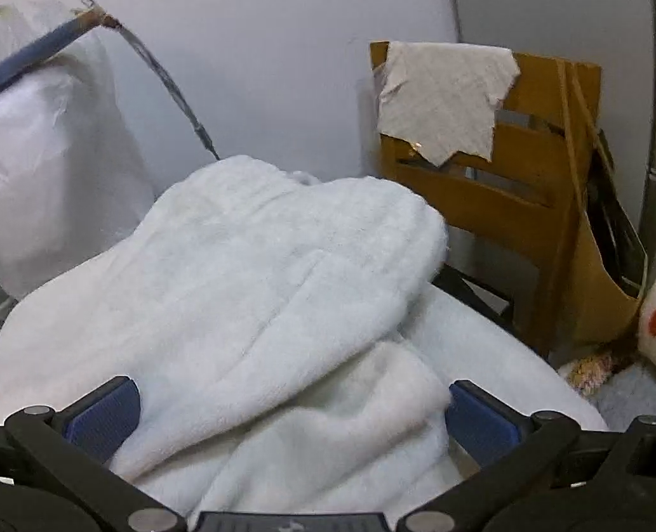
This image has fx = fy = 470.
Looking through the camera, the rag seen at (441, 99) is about 30.1 inches away.
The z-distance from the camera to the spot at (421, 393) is 4.9 inches.
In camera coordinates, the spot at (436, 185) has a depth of 33.6 inches.
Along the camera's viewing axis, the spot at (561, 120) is 23.6 inches out.
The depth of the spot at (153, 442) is 4.4 inches.
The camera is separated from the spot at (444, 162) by 32.4 inches.
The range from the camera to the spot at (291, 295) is 5.7 inches.
